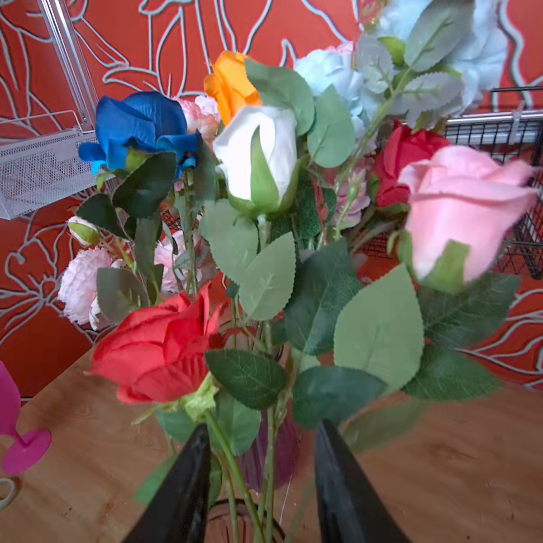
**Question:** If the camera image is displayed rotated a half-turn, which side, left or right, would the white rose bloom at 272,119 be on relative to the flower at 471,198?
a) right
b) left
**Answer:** a) right

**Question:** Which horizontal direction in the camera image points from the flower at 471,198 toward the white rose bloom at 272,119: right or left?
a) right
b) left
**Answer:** b) left

